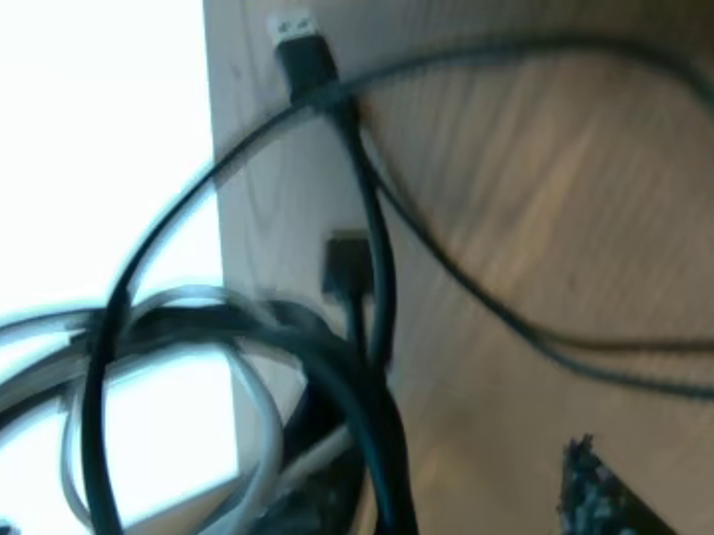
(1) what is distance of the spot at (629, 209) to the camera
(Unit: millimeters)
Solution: 188mm
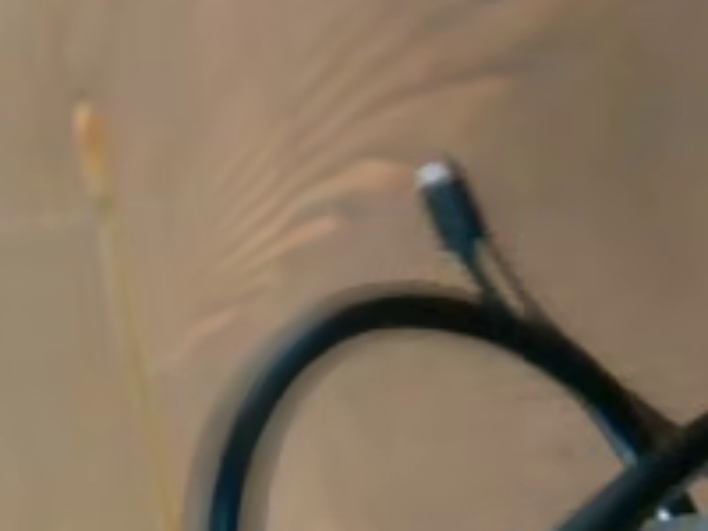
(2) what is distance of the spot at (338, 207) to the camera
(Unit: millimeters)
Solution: 422mm
